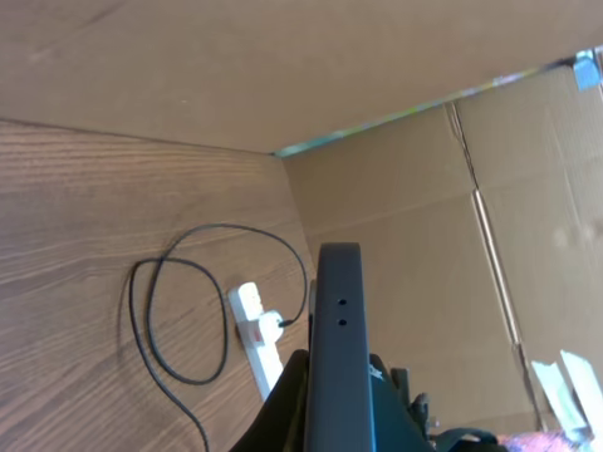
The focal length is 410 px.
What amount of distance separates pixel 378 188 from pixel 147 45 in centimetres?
69.8

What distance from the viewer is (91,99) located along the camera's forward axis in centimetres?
45.1

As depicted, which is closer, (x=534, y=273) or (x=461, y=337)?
(x=534, y=273)

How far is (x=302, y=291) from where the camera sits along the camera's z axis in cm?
97.0

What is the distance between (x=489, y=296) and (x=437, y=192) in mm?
272

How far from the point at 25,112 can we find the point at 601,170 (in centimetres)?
99.6

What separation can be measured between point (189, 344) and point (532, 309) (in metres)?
0.742

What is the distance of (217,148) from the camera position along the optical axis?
80.4 cm

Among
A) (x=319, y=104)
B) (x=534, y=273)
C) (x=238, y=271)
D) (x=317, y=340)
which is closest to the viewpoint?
(x=317, y=340)

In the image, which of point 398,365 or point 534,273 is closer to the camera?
point 534,273

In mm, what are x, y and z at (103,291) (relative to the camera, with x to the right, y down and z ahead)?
(-224, 75, 489)

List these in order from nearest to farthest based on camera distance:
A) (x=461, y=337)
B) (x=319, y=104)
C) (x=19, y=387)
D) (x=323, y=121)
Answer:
(x=19, y=387), (x=319, y=104), (x=323, y=121), (x=461, y=337)

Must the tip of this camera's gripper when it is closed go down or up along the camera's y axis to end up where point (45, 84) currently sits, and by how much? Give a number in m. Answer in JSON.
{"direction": "up", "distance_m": 0.163}

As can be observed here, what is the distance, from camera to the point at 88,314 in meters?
0.464

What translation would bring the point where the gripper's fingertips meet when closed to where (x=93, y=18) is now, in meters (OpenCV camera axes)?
(-0.165, -0.191, 0.228)

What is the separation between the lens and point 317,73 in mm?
546

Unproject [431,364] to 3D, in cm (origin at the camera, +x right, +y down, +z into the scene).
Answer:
(32.0, 34.2, 97.5)

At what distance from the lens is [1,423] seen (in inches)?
14.42

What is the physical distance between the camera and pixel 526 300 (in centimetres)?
88.2

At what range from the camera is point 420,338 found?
3.213 feet

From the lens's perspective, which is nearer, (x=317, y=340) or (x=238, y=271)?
(x=317, y=340)

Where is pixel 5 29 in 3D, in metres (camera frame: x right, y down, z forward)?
(-0.209, -0.140, 0.312)

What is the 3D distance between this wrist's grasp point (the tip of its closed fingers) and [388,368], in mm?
1000

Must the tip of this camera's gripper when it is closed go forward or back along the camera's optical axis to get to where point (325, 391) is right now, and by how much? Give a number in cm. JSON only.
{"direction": "back", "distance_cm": 2.1}

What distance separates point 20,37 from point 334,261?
34.1 centimetres

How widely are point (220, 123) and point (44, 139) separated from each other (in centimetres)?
24.3

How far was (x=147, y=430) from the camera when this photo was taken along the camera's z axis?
19.20 inches
